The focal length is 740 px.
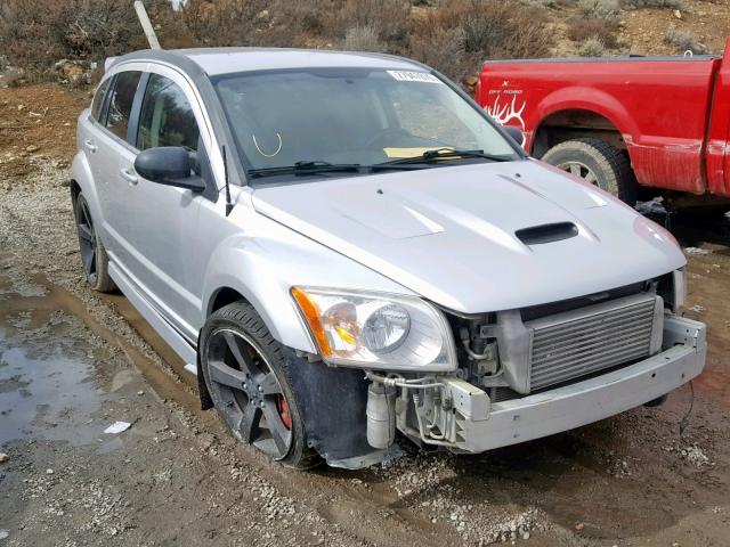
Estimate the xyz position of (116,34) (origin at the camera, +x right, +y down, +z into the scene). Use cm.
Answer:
(-522, -503, 1555)

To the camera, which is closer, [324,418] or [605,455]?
[324,418]

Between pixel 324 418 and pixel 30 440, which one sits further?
pixel 30 440

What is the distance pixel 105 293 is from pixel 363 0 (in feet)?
52.0

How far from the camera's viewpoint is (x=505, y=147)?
416 cm

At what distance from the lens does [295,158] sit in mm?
3551

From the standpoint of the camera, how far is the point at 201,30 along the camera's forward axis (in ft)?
56.2

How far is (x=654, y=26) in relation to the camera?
21594 mm

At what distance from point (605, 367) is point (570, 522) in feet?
2.07

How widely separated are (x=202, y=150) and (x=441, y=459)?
185 centimetres

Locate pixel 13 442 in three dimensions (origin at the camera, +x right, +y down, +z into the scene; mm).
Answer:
(-1727, 832, 3625)

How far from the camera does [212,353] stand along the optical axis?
3.44 m

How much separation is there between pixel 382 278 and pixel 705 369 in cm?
259

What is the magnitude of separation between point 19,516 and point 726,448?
10.4 ft

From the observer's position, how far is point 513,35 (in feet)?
55.7

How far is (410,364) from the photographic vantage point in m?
2.61

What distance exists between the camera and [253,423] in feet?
10.8

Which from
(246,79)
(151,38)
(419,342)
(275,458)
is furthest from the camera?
(151,38)

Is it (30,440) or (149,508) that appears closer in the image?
(149,508)

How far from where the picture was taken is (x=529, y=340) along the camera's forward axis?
2660 millimetres

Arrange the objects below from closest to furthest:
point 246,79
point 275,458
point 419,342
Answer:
1. point 419,342
2. point 275,458
3. point 246,79

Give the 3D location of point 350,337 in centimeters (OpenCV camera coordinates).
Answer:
(-5, 23, 266)

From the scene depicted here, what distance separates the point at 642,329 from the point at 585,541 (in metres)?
0.87
